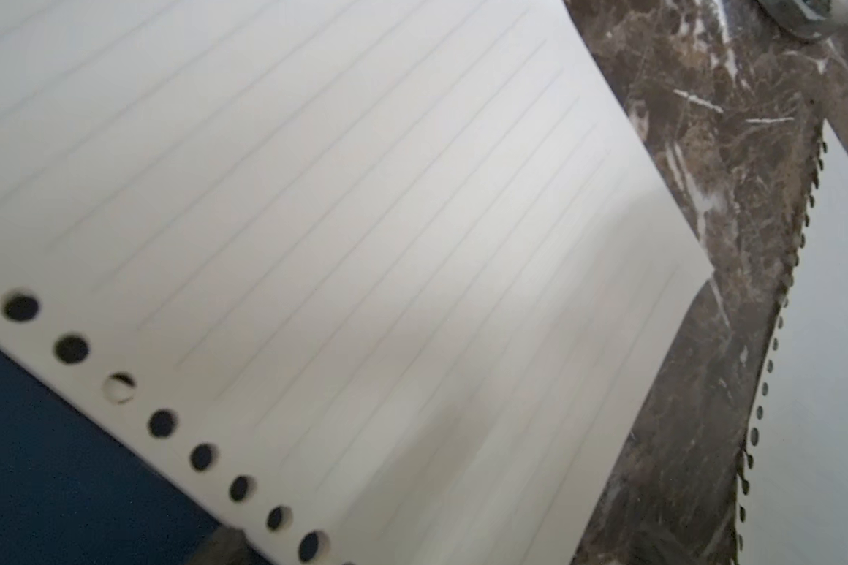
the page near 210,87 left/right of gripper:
Left
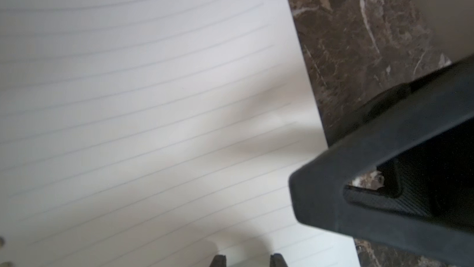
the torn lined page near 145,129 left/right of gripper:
Left
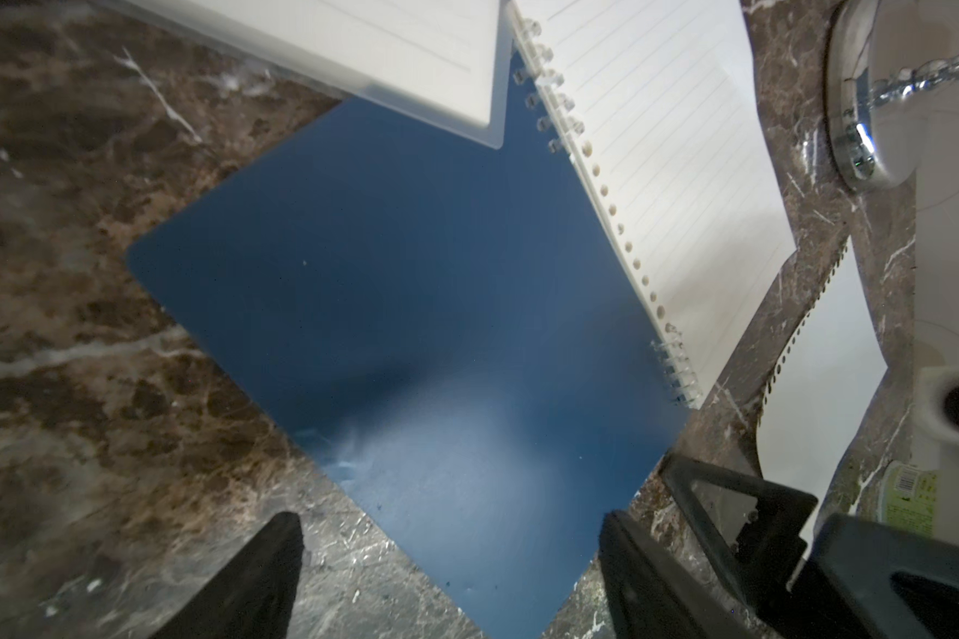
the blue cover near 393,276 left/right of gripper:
Left
